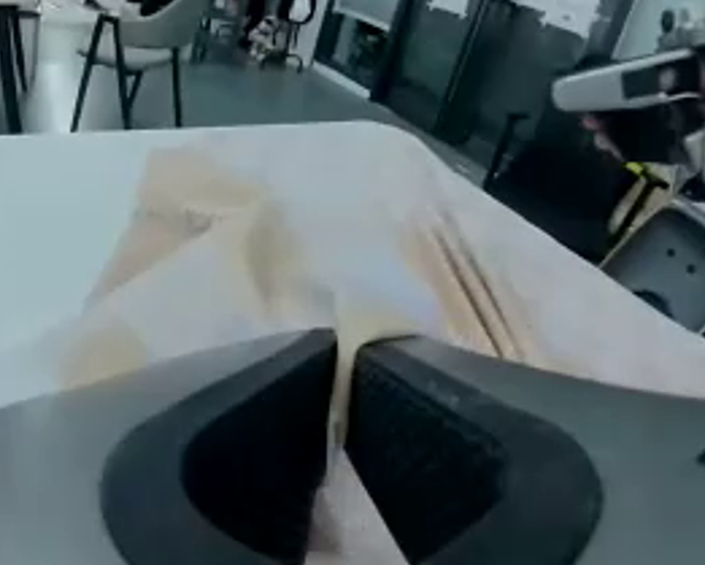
How far does pixel (x=290, y=93) lie from the point of view of this shot?

2.89 metres.

Compared with pixel (x=617, y=206), is pixel (x=144, y=201) closer to the camera?

Yep.

Which of these is closer to the viewer: pixel (x=422, y=31) or pixel (x=590, y=39)?

Pixel (x=590, y=39).

At what distance from the camera does pixel (x=236, y=114) appear?

2.32 metres.

How far does pixel (x=290, y=93) sit from pixel (x=590, y=39)?

2.20 metres.

depth from camera for pixel (x=614, y=6)

1.85 metres.

How far do you reckon pixel (x=614, y=6) is from pixel (x=422, y=31)?

1.48 metres.

Measure the straight-line distance from pixel (x=236, y=114) to pixel (x=144, y=201).

2.22 metres.

